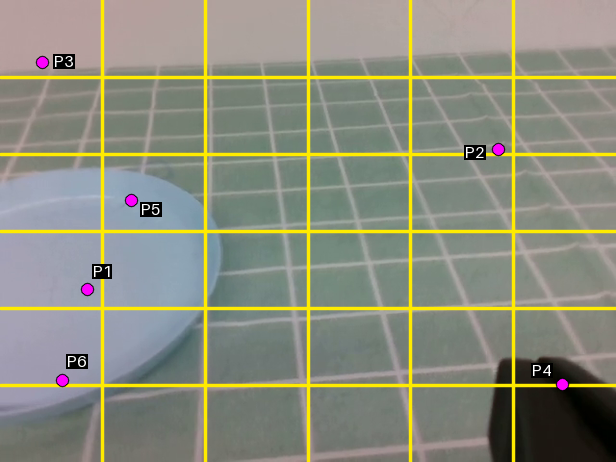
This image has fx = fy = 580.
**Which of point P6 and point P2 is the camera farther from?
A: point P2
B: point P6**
A: point P2

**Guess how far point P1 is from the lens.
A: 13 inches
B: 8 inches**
A: 13 inches

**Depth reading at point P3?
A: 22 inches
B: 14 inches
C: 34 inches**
A: 22 inches

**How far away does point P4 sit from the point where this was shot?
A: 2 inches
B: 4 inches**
B: 4 inches

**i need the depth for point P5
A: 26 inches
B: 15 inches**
B: 15 inches

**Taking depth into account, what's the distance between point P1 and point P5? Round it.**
3 inches

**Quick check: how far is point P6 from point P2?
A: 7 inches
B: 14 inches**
B: 14 inches

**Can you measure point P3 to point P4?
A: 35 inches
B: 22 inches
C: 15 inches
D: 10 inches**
B: 22 inches

